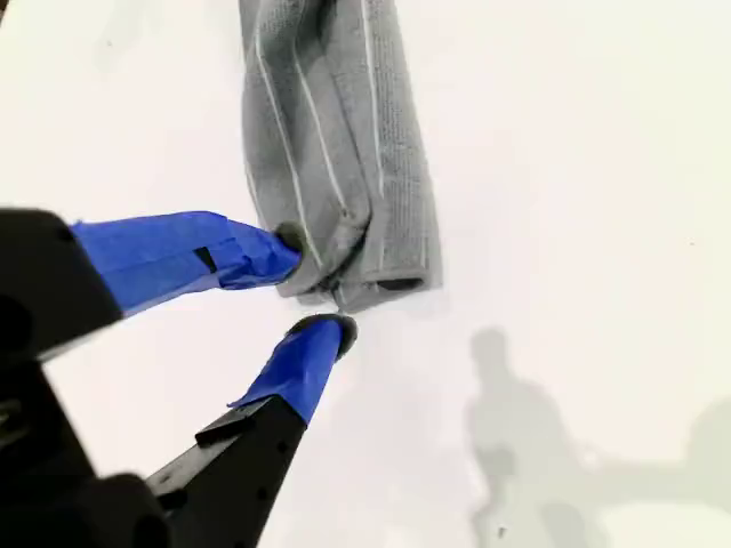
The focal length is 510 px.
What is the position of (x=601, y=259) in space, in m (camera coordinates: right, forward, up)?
(0.099, 0.221, 0.006)

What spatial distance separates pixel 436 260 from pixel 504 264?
33mm

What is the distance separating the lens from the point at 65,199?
45.7cm

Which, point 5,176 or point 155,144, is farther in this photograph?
point 5,176

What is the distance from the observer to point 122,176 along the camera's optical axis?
0.408 m

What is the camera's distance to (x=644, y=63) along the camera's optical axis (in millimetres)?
208

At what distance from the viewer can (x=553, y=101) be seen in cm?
22.9

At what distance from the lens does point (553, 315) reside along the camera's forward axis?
0.229 m

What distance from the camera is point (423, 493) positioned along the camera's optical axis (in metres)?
0.265

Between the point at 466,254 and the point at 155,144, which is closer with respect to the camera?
the point at 466,254

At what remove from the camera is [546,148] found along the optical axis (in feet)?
0.764

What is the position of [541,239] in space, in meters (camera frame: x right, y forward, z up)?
(0.079, 0.236, 0.015)

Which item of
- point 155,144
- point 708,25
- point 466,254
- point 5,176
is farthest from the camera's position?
point 5,176

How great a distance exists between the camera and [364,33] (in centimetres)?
25.6

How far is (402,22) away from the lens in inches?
10.51

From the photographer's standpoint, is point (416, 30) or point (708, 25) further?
point (416, 30)

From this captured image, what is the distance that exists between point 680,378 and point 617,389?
2.4 centimetres

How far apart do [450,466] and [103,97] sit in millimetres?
387

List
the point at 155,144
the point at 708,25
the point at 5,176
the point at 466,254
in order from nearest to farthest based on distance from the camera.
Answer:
1. the point at 708,25
2. the point at 466,254
3. the point at 155,144
4. the point at 5,176

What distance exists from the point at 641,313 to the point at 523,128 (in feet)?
0.315

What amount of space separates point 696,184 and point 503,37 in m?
0.107

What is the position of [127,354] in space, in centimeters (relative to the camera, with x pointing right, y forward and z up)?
(-18.0, 38.6, -6.1)

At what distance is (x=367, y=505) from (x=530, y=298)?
0.145 m
